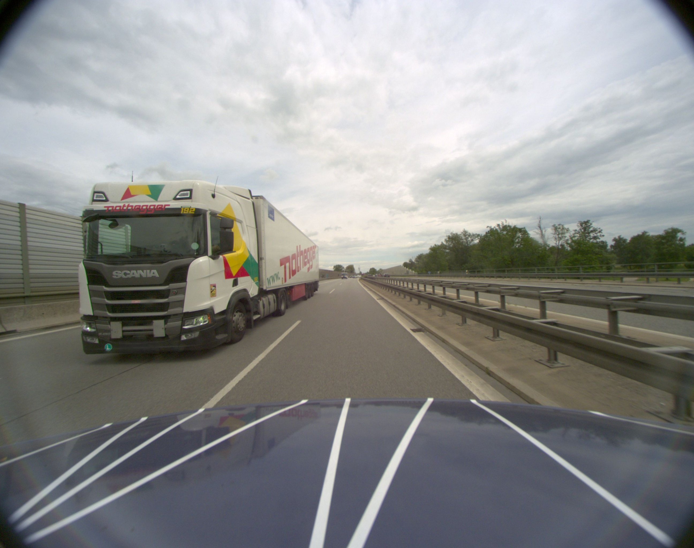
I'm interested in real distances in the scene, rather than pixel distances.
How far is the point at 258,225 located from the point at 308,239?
8.26 meters

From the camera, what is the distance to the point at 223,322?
17.0ft

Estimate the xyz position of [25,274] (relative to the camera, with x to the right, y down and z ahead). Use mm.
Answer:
(-11470, -64, 8657)

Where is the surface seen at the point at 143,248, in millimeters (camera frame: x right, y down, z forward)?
(-4824, -660, 5737)

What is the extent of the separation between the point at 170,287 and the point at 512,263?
204ft

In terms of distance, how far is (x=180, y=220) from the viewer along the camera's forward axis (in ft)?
14.7

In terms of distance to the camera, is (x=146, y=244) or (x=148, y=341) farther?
(x=146, y=244)

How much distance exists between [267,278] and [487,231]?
61.2 m

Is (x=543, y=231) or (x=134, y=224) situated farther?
(x=543, y=231)

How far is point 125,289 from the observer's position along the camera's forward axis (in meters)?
4.50

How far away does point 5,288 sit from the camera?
8.12m

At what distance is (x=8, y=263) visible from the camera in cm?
827

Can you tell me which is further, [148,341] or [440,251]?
[440,251]

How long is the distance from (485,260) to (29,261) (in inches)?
3413

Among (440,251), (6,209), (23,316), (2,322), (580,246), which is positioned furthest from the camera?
(440,251)

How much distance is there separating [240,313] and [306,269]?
339 inches

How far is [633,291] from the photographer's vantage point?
12.3 m

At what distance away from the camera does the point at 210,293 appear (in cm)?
469

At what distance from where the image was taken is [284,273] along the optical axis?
378 inches

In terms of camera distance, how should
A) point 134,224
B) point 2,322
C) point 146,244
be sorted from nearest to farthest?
1. point 134,224
2. point 146,244
3. point 2,322

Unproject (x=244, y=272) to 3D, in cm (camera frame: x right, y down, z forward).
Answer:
(-261, -10, 611)

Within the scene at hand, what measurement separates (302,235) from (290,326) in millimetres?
6937

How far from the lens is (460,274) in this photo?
38.0m
